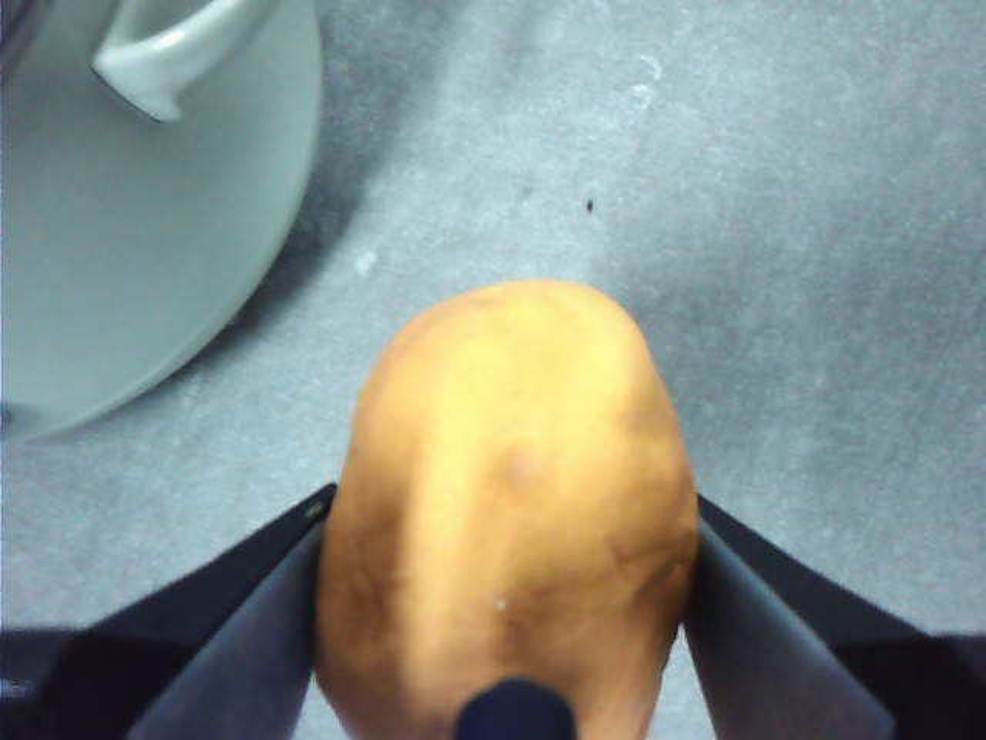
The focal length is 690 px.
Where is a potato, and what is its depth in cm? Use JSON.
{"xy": [509, 509], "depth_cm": 8.5}
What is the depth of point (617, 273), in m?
0.251
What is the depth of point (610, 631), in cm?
8.8
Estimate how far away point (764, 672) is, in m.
0.092
